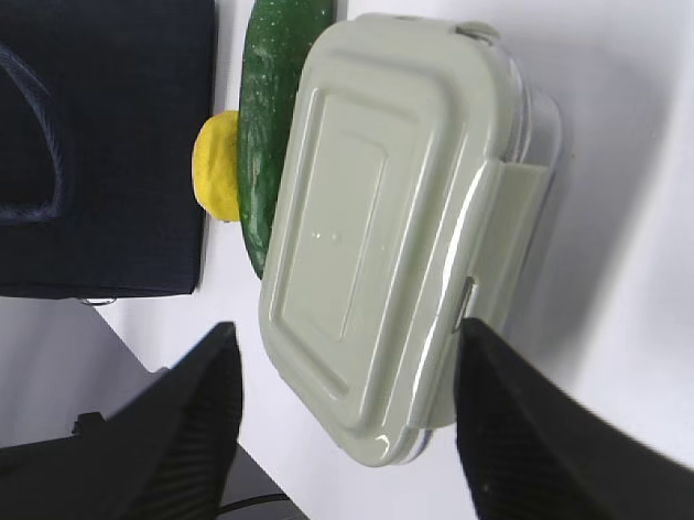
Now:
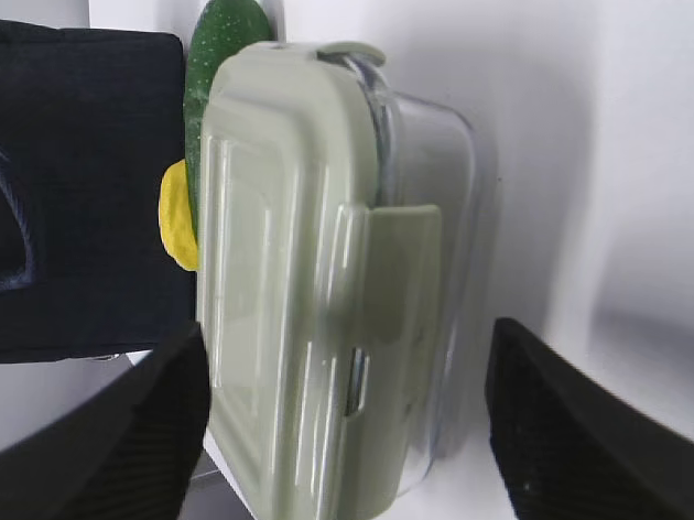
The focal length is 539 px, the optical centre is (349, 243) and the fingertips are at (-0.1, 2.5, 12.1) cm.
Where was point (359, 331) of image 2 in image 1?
[474, 263]
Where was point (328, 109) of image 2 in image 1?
[474, 75]
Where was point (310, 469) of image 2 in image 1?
[409, 378]
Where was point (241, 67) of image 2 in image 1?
[366, 32]
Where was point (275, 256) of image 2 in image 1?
[394, 198]
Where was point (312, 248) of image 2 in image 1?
[440, 192]
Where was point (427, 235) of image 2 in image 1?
[535, 190]
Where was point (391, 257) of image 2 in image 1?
[509, 204]
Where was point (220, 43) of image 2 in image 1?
[289, 6]
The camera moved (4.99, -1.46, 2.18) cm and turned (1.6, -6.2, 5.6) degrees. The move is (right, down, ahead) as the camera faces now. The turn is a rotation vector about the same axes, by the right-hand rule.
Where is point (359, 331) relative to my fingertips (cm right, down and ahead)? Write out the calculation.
Same point in image 1: (474, 263)
Lens distortion: small
Without the rotation = (474, 263) rotated by (-1.6, 6.2, -5.6) degrees = (540, 263)
Disparity in x = 540 − 359 = 181 px
Pixels from centre = 540 − 349 = 191 px
Depth = (focal length × move right − pixels from centre × move ahead) / disparity = (539 × 4.99 − 191 × 2.18) / 181 = (2689.61 − 416.38) / 181 = 2273.23 / 181 = 12.6 cm
Right of the camera = (x − centre x) × depth / focal length = (359 − 349) × 12.6 / 539 = 0.2 cm
Down from the camera = (y − centre y) × depth / focal length = (331 − 243) × 12.6 / 539 = 2.1 cm
From the fingertips = (right, down, depth) − fingertips = (0.2, 2.1, 12.6) − (-0.1, 2.5, 12.1) = (0.3, -0.4, 0.5) cm
Is that point where the fingertips would close? maybe
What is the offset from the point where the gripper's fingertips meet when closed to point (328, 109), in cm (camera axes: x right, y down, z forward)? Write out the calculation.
Same point in image 1: (474, 75)
Lens distortion: small
Without the rotation = (474, 75) rotated by (-1.6, 6.2, -5.6) degrees = (519, 72)
Disparity in x = 519 − 328 = 191 px
Pixels from centre = 519 − 349 = 170 px
Depth = (focal length × move right − pixels from centre × move ahead) / disparity = (539 × 4.99 − 170 × 2.18) / 191 = (2689.61 − 370.6) / 191 = 2319.01 / 191 = 12.1 cm
Right of the camera = (x − centre x) × depth / focal length = (328 − 349) × 12.1 / 539 = -0.5 cm
Down from the camera = (y − centre y) × depth / focal length = (109 − 243) × 12.1 / 539 = -3.0 cm
From the fingertips = (right, down, depth) − fingertips = (-0.5, -3.0, 12.1) − (-0.1, 2.5, 12.1) = (-0.4, -5.5, 0.0) cm
Is that point where the fingertips would close? no
